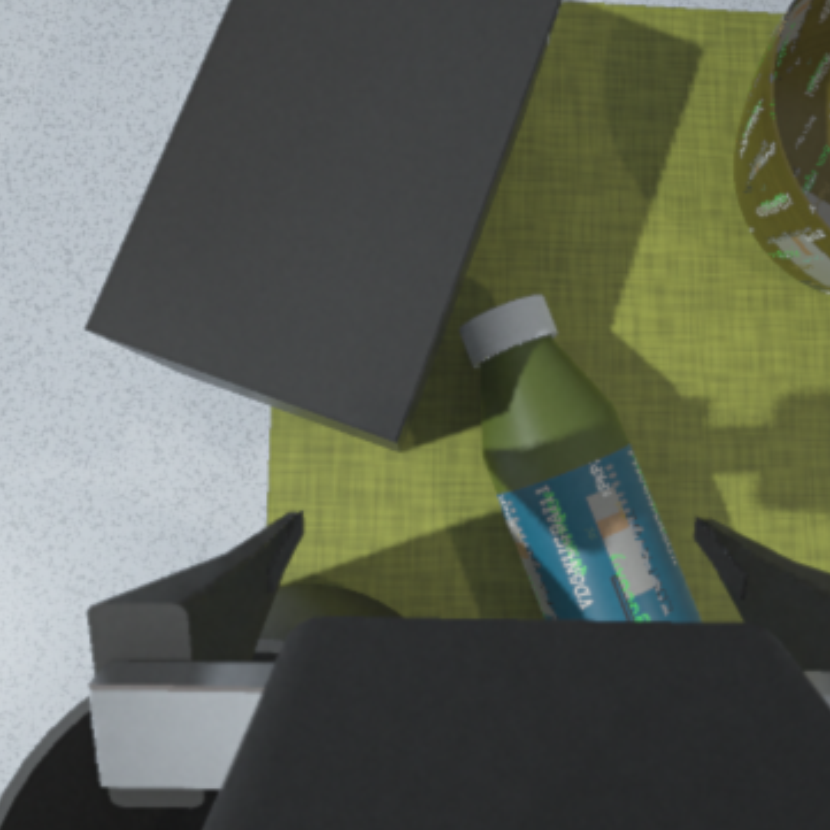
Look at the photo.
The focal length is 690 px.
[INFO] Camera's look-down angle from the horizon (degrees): 85
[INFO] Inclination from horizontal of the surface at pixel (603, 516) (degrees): 3
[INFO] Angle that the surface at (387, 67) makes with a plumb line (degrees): 90
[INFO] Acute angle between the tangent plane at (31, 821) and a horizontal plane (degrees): 89
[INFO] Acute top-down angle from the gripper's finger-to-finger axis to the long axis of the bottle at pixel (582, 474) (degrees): 68
